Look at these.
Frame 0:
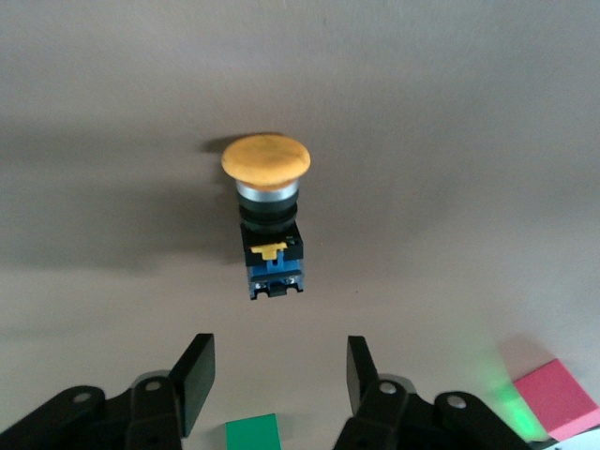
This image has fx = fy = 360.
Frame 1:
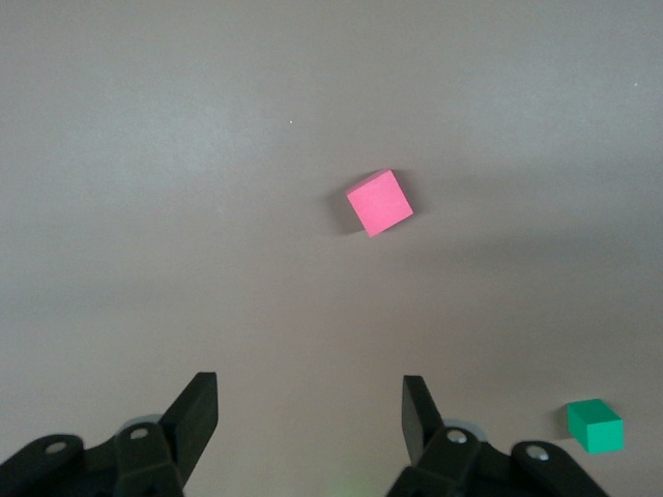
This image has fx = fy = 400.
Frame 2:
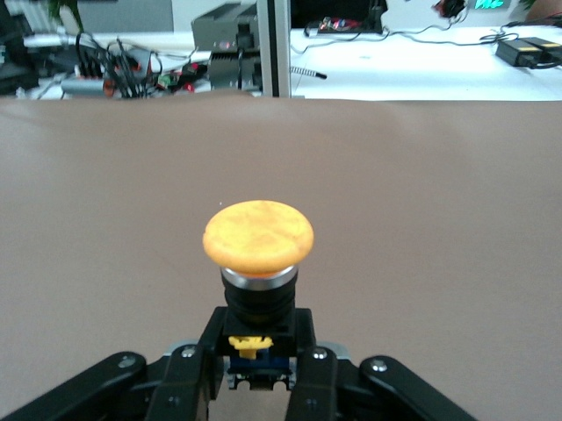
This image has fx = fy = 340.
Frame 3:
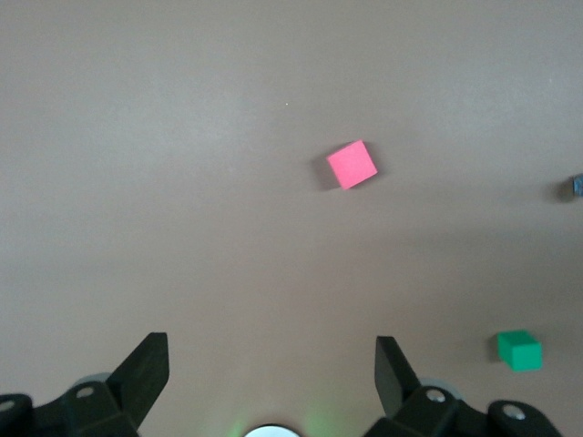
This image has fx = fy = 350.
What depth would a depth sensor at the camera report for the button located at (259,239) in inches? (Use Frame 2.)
Roughly 4.3 inches.
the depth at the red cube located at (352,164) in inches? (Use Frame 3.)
Roughly 21.8 inches.
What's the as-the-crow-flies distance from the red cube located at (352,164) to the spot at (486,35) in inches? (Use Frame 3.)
Roughly 11.9 inches.
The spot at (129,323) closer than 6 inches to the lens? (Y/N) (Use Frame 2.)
N.
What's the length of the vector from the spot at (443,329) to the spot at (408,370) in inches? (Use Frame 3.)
Roughly 24.2 inches.
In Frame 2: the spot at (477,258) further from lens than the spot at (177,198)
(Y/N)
N.
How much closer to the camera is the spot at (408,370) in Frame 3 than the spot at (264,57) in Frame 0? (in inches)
1.2 inches.
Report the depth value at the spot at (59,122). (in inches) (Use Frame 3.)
Roughly 24.4 inches.
